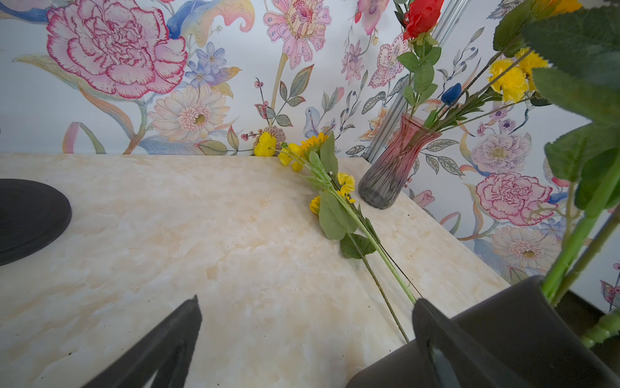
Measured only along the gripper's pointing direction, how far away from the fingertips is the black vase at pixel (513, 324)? 0.5 inches
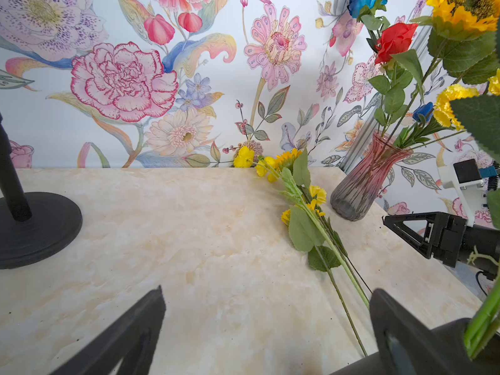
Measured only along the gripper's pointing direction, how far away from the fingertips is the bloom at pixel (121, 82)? 13.2 inches
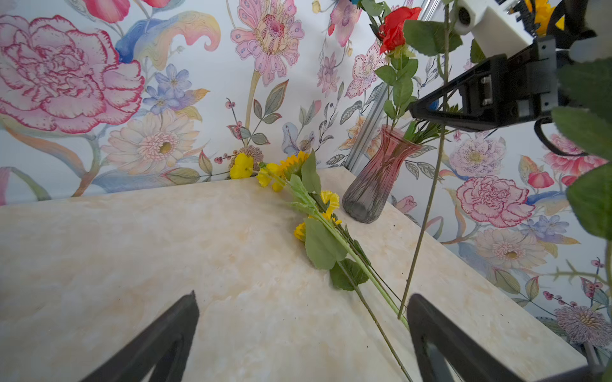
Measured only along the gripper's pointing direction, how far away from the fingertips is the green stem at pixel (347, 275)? 7.6 inches
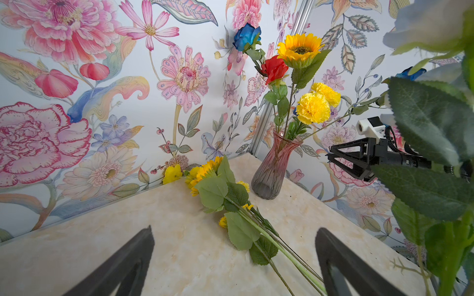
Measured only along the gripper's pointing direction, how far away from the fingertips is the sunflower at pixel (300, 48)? 12.8 inches
